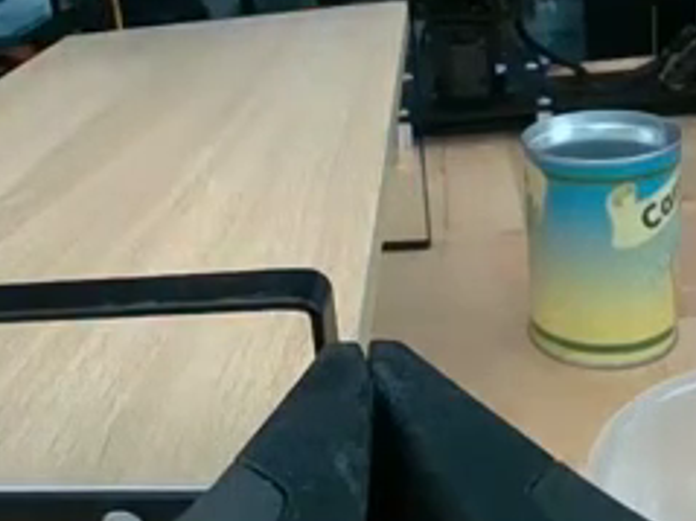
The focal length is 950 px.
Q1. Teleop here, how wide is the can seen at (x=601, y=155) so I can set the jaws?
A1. 6.3 cm

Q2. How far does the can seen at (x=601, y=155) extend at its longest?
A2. 11.4 cm

